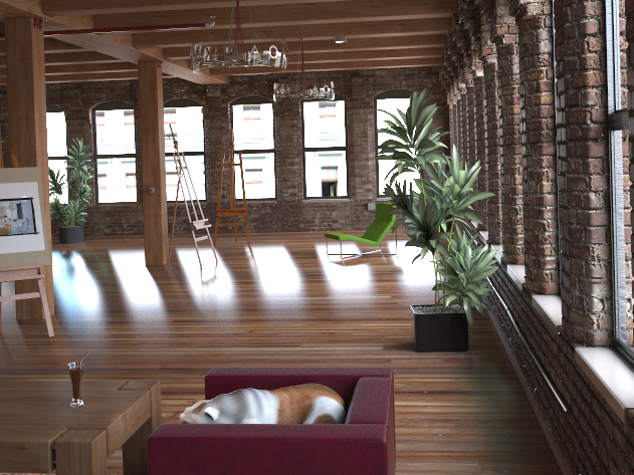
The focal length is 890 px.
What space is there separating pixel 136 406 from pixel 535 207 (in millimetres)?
2851

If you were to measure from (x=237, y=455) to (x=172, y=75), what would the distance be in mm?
13642

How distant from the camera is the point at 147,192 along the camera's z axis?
13381mm

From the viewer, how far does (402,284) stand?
10.8 meters

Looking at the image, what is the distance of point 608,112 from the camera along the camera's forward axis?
3.92 metres

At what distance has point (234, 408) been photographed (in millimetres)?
3670

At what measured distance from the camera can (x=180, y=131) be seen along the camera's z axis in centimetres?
1834

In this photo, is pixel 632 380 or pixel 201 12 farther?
pixel 201 12

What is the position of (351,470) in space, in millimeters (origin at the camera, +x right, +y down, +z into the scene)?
(119, 812, 3181)

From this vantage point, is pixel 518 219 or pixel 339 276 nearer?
pixel 518 219

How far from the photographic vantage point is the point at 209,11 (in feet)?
33.1

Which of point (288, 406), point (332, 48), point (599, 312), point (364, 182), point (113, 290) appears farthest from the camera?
point (364, 182)

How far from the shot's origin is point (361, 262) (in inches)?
513

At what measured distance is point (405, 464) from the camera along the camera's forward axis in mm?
4643

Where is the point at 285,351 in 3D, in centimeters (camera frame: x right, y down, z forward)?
(-25, 93, 731)

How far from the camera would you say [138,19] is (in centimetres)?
1018

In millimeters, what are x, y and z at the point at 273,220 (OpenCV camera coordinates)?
(-880, -353, 18116)

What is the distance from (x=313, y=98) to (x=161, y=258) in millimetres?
3510

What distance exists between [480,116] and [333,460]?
7170mm

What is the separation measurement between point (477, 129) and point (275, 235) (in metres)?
8.51

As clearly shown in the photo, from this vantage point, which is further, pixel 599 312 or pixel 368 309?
pixel 368 309

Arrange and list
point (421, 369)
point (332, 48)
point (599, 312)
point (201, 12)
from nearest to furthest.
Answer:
point (599, 312) → point (421, 369) → point (201, 12) → point (332, 48)

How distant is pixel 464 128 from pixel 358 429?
9.92 m
